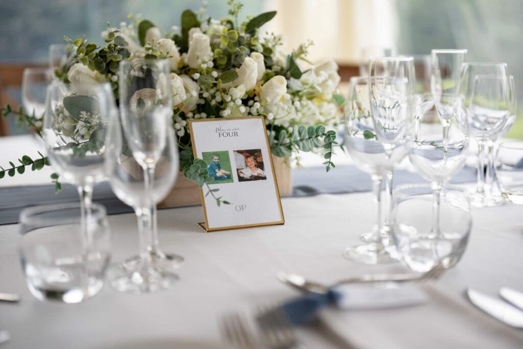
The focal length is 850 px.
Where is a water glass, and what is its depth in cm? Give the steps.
Position in the image: (64, 252)
Opposite edges: (56, 204), (72, 302)
Size in pixels = sqrt((72 - 56)^2 + (302 - 204)^2) = 99 px
Physical size: about 9.0 cm
Distance = focal length * physical size / size in pixels = 850 * 9.0 / 99 = 77.3 cm
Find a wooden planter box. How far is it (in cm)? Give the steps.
Position in the image: (192, 191)
Opposite edges: (158, 204), (291, 174)
Size in pixels = sqrt((291 - 158)^2 + (204 - 174)^2) = 136 px
Physical size: about 18.8 cm
Distance = focal length * physical size / size in pixels = 850 * 18.8 / 136 = 117.5 cm
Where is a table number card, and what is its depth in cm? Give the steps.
Position in the image: (237, 173)
Opposite edges: (223, 118), (251, 225)
Size in pixels = sqrt((251 - 223)^2 + (225 - 118)^2) = 111 px
Physical size: about 13.7 cm
Distance = focal length * physical size / size in pixels = 850 * 13.7 / 111 = 104.9 cm
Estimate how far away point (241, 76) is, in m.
1.11
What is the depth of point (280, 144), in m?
1.17
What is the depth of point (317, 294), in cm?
77.5
